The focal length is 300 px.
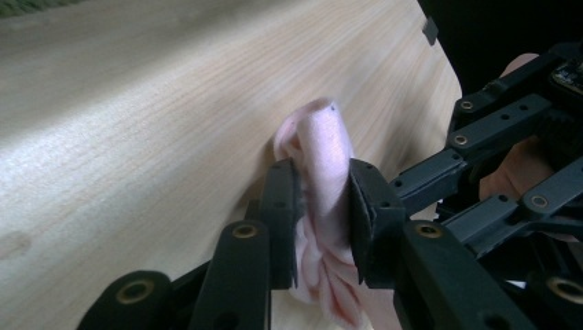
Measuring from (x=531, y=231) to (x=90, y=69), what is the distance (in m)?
0.160

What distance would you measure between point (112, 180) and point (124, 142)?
1.2 cm

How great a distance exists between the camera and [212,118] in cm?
11.2

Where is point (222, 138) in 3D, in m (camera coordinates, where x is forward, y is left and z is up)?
(0.113, 0.026, 0.010)

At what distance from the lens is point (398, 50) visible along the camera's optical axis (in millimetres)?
254

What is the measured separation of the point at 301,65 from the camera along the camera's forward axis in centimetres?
15.8

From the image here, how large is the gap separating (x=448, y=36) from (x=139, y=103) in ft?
1.231

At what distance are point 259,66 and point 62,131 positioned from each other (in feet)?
0.268

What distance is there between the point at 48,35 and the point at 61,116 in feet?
0.079

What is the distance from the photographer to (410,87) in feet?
0.826

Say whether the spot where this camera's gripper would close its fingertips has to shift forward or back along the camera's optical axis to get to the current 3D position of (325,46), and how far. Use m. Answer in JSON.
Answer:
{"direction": "forward", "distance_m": 0.065}

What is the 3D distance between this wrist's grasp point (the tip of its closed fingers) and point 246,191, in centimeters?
2.7

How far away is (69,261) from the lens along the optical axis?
0.073 metres

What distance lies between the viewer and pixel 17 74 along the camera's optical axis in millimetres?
76

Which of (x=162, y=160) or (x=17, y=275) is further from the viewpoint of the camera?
(x=162, y=160)

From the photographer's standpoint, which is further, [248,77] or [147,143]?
[248,77]

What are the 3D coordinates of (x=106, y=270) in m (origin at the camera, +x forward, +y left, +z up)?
(0.078, 0.049, -0.028)

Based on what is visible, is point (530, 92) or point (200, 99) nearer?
point (200, 99)

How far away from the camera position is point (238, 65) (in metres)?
0.128

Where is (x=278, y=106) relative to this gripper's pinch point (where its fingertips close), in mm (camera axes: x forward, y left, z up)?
(24, 16, 34)

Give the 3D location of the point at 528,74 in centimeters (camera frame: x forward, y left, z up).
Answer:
(13.8, -11.1, 4.2)

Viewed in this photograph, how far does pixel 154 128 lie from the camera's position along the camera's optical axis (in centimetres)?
9.6

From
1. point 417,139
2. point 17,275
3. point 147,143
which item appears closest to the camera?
point 17,275

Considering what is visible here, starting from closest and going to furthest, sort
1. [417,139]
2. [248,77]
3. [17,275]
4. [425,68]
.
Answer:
[17,275] < [248,77] < [417,139] < [425,68]

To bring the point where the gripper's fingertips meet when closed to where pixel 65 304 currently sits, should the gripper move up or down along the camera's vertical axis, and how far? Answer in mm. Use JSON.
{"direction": "down", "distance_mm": 26}

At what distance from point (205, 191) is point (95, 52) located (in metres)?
0.054

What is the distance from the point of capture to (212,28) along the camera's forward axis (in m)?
0.123
